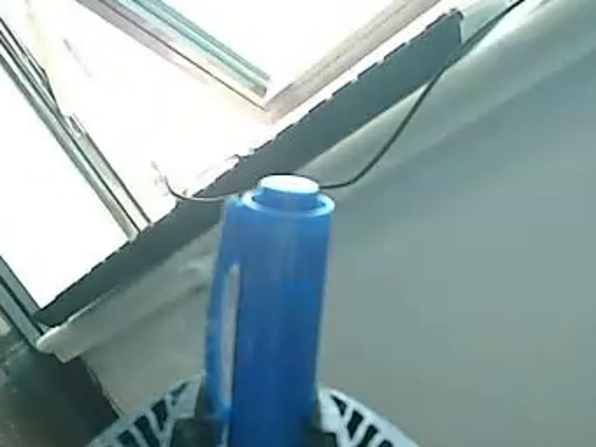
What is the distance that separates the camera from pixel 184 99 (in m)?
0.875

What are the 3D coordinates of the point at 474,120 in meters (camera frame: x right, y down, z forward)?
(0.088, -0.051, 0.396)

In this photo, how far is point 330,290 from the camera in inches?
21.12

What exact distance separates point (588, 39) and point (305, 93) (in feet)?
1.754

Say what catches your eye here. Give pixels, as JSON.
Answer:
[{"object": "thin dark cable", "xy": [398, 130]}, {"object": "pen", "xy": [267, 304]}]

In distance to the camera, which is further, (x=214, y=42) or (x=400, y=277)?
(x=214, y=42)

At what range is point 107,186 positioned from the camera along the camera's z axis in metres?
0.767

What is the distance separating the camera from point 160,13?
835mm

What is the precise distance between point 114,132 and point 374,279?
38.6cm

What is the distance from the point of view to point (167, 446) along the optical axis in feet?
0.352

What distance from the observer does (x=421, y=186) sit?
46.2 cm

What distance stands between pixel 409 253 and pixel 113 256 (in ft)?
0.657

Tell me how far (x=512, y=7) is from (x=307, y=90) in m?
0.509

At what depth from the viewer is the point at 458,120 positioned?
0.396 m

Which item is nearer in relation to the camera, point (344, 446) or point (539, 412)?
point (344, 446)

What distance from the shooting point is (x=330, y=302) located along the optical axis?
0.543 m

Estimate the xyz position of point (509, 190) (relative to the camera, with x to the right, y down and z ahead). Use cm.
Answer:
(11.8, -1.8, 44.1)

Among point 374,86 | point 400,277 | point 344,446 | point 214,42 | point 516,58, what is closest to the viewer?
point 344,446
